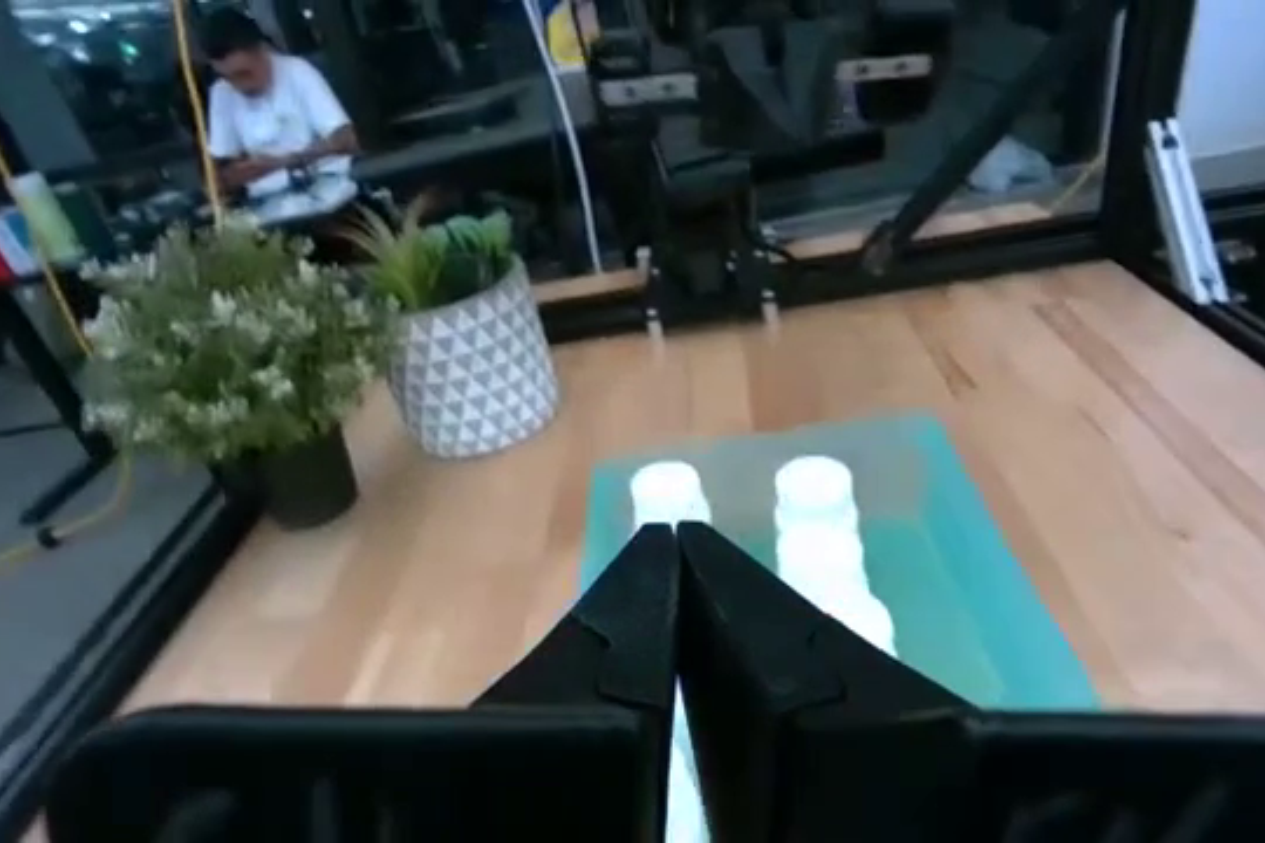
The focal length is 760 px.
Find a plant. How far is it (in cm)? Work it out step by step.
Location: (237, 331)
Opposite edges: (240, 221), (240, 455)
Apparent size = 455 − 221 = 234 px
True size ≈ 14.7 cm
Distance = focal length × true size / apparent size = 760 × 14.7 / 234 = 47.7 cm
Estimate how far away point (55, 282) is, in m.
2.176
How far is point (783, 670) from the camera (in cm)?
6.6
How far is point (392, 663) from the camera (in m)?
0.429
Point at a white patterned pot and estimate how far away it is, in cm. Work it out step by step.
Location: (472, 378)
Opposite edges: (398, 408), (544, 340)
Apparent size = √((544 − 398)² + (408 − 340)²) = 161 px
True size ≈ 12.7 cm
Distance = focal length × true size / apparent size = 760 × 12.7 / 161 = 60.0 cm
